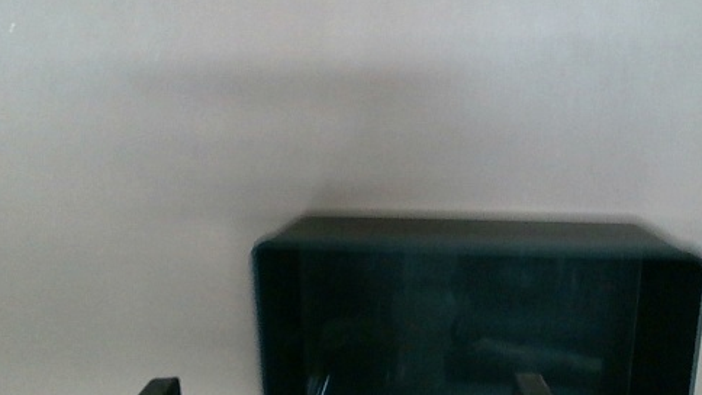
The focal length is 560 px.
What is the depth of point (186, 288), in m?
0.539
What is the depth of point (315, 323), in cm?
51.3
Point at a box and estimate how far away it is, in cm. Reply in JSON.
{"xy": [402, 323], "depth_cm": 50.3}
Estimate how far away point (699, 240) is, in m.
0.469
